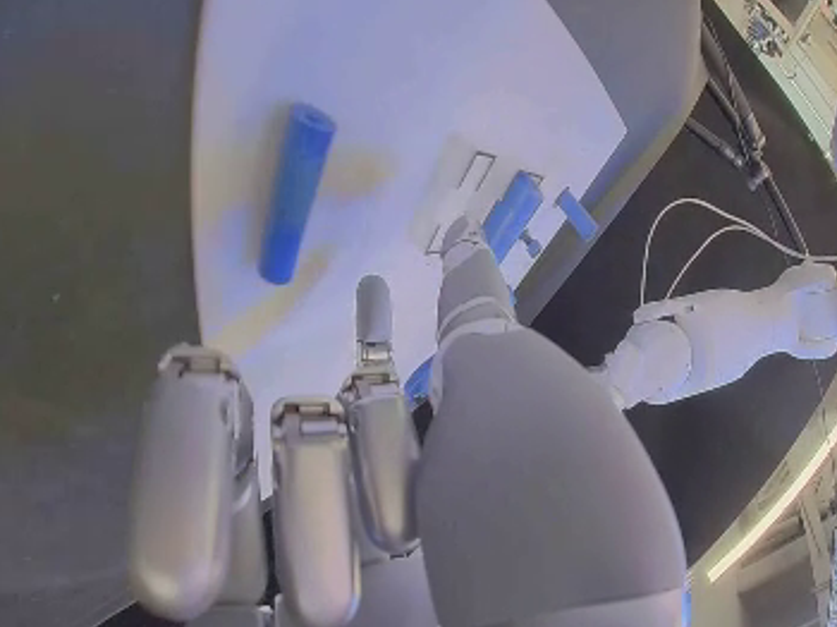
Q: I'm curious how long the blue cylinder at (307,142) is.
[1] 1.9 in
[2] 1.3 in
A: 1
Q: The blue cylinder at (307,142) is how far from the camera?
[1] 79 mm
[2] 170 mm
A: 1
